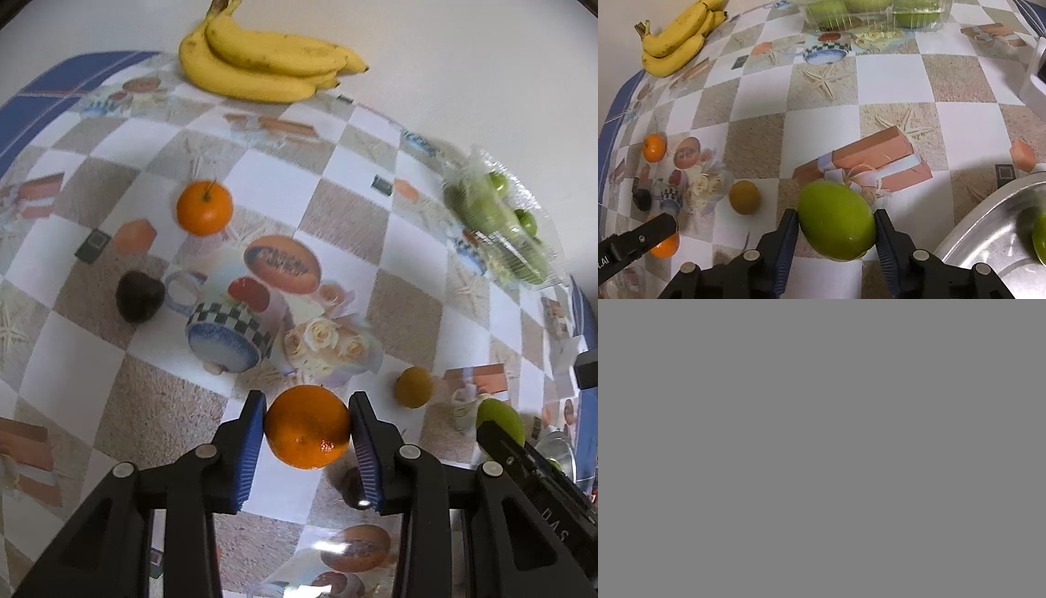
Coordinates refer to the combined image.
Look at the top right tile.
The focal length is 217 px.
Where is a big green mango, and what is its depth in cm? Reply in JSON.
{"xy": [836, 225], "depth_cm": 10.2}
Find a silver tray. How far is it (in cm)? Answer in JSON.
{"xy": [993, 235], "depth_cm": 11.7}
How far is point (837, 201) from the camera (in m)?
0.108
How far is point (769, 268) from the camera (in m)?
0.073
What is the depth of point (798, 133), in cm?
18.3
